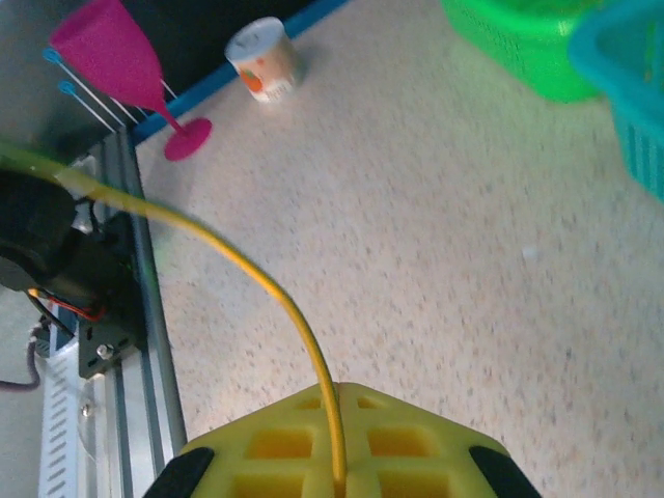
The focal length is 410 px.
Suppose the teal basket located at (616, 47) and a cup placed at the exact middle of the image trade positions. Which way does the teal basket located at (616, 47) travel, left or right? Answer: left
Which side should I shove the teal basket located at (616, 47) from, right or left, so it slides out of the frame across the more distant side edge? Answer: right
